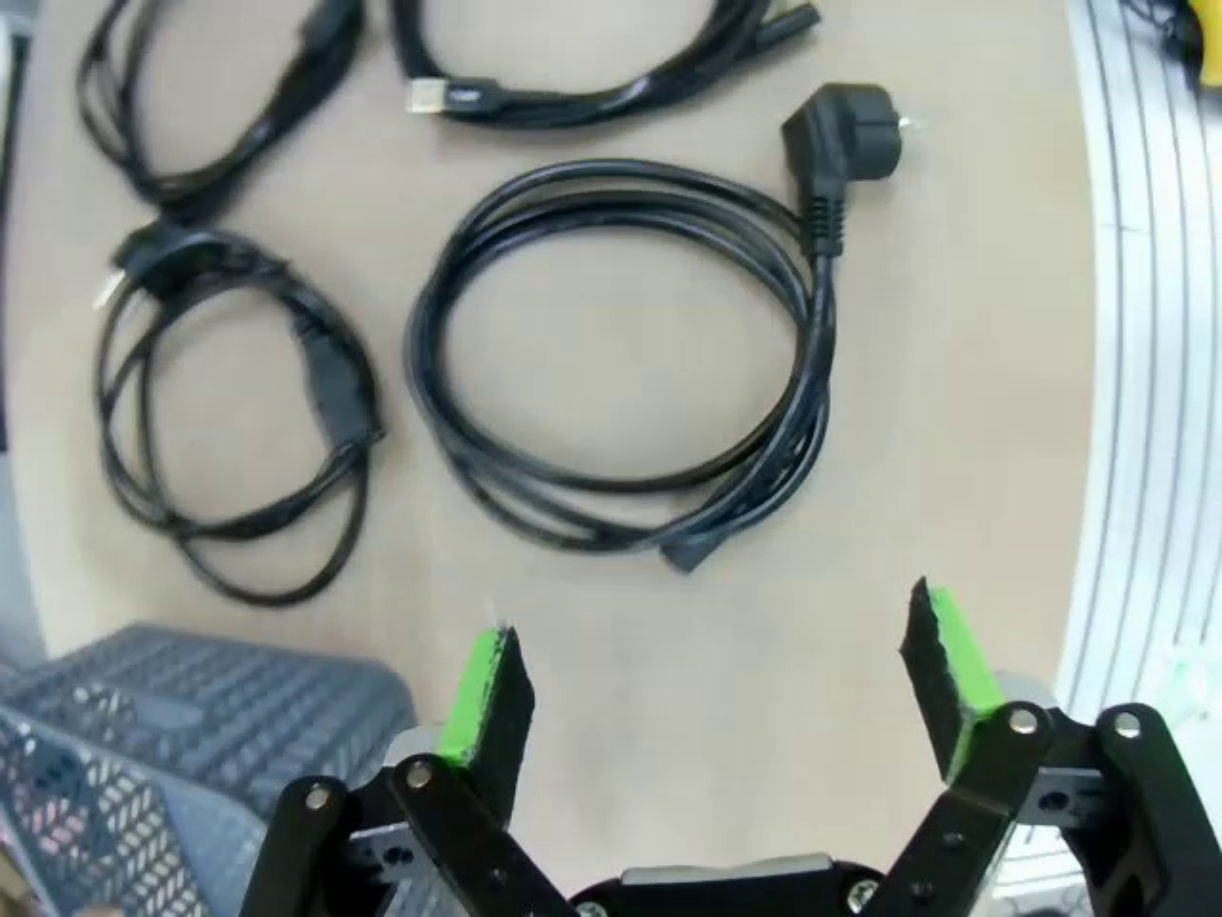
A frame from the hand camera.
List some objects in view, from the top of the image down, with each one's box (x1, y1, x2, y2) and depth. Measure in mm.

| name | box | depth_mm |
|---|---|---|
| black power cable | [391, 0, 819, 130] | 227 |
| black power cable | [76, 0, 365, 224] | 241 |
| black USB cable | [405, 84, 901, 571] | 209 |
| black power cable | [94, 222, 384, 608] | 261 |
| gray plastic basket | [0, 625, 414, 917] | 185 |

